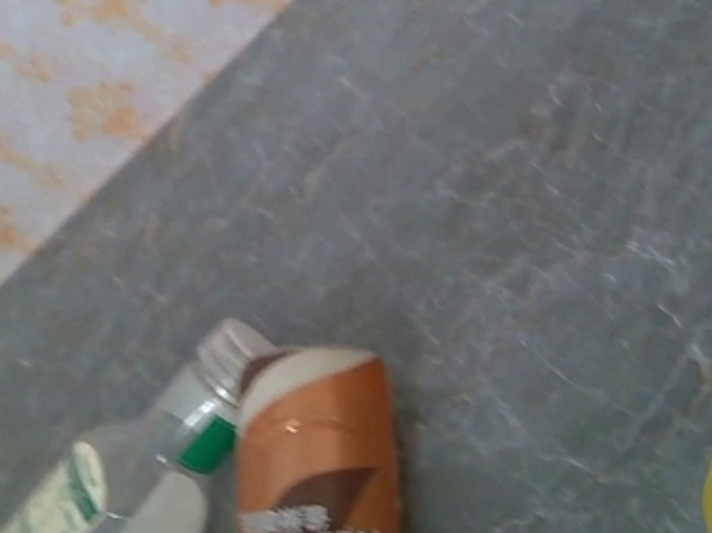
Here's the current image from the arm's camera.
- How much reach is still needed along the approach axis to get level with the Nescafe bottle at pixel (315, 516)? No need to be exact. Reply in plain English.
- Depth-wise, along the approach, the Nescafe bottle at pixel (315, 516) lies in front of the fingers by 0.10 m.
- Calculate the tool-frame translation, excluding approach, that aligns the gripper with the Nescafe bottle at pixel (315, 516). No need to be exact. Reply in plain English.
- Aligning the claw with the Nescafe bottle at pixel (315, 516) in gripper coordinates takes 0.01 m to the left and 0.13 m down.
